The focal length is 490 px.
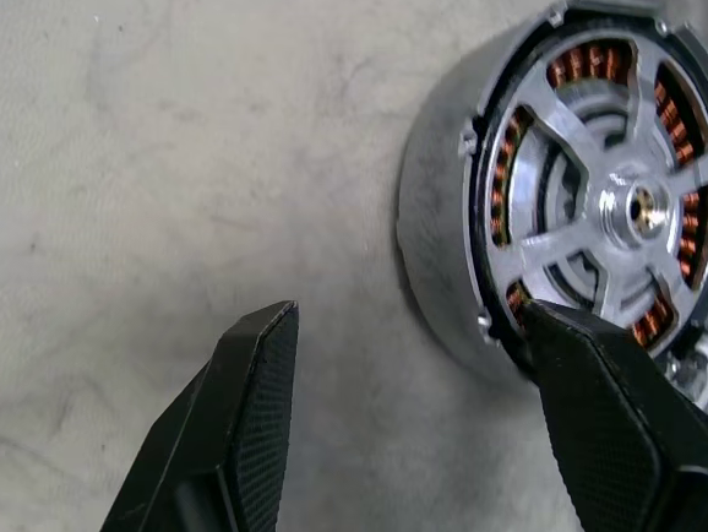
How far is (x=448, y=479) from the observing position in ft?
0.417

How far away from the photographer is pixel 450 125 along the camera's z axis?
102mm

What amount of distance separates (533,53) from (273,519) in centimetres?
10.2

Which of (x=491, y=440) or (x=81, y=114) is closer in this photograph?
(x=81, y=114)

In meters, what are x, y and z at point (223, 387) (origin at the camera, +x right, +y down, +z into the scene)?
(-0.019, 0.018, 0.069)

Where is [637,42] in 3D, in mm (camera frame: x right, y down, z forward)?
(66, -52, 112)

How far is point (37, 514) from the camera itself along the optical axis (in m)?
0.086

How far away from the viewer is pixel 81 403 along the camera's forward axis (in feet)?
0.293

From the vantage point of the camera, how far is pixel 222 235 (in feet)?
0.330

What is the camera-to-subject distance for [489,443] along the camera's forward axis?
0.132 metres

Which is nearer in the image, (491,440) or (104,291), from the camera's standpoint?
(104,291)

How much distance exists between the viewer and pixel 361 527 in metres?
0.115

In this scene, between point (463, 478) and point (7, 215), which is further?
point (463, 478)

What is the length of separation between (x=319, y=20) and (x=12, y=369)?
0.311ft

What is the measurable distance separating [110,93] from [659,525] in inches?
4.38

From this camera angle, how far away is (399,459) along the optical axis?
0.120 meters

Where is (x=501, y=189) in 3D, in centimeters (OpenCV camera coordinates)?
(3.0, -1.6, 9.9)

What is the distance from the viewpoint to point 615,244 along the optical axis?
0.108 metres

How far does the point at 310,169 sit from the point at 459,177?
3.4 centimetres

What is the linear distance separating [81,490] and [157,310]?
0.036m

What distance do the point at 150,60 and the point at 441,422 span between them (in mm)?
107
